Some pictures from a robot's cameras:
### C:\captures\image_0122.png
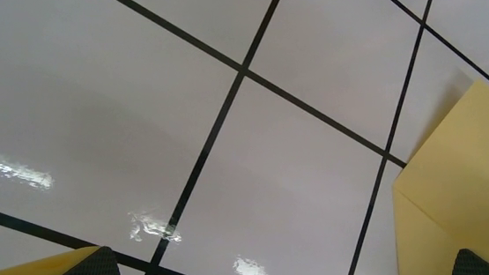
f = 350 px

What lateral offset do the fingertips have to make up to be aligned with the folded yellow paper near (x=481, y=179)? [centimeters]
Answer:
13.4 centimeters right.
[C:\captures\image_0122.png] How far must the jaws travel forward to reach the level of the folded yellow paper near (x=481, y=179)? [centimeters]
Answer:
12.8 centimeters.
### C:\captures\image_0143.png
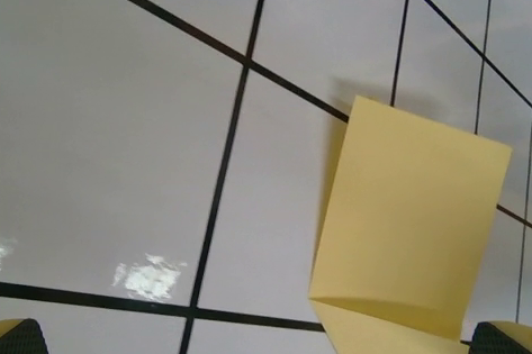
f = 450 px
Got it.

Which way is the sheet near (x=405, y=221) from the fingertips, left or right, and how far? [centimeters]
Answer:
7.3 centimeters right.
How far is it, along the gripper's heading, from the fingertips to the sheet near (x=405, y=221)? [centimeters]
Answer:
11.7 centimeters.
